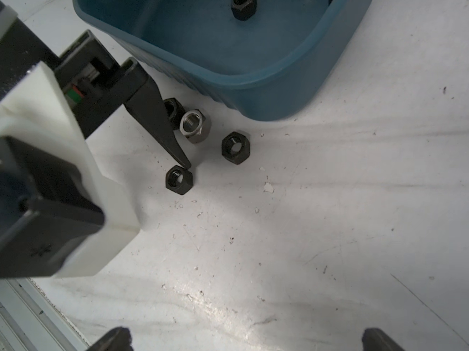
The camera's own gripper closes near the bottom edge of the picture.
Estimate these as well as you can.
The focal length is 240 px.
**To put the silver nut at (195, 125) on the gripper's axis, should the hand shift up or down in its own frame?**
Up.

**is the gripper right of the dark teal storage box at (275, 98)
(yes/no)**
No.

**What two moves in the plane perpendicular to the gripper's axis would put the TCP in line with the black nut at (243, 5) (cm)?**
Left by 0.5 centimeters; up by 14.2 centimeters.

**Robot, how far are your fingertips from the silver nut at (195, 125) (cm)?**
17.3 centimeters.

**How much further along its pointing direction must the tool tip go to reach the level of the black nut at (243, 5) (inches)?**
8.0 inches.

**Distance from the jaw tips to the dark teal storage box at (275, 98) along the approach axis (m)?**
0.107 meters.

